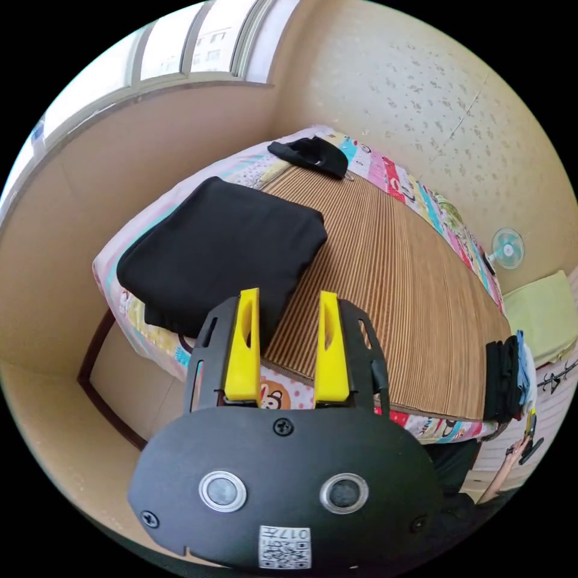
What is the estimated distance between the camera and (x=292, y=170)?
48.7 cm

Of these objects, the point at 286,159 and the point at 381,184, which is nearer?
the point at 286,159

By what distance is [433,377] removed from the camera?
30.4cm

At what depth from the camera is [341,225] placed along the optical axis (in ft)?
1.393

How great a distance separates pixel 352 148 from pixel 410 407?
4.361 feet

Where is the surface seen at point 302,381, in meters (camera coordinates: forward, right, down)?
(0.239, 0.018, 0.133)

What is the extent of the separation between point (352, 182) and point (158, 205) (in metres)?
0.672

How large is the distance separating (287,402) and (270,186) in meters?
0.497

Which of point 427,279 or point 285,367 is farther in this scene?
point 427,279

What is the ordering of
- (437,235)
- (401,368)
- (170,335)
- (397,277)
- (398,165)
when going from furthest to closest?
(398,165), (437,235), (397,277), (401,368), (170,335)

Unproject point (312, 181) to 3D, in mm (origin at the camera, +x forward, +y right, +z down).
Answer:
(482, 69, -367)

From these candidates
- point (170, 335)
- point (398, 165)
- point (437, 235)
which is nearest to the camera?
point (170, 335)

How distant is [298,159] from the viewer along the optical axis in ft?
1.585

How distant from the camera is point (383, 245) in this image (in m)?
0.442

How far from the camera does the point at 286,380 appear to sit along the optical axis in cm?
23.6

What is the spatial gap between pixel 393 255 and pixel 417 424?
0.447 meters

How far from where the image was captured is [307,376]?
9.47 inches

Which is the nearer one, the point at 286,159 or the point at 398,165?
the point at 286,159

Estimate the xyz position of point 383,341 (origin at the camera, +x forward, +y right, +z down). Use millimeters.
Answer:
(307, 188, 96)

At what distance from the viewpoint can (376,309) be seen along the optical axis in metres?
0.337

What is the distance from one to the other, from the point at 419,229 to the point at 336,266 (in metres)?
0.556

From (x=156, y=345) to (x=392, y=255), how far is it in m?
0.586

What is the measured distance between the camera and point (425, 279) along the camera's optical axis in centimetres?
44.0
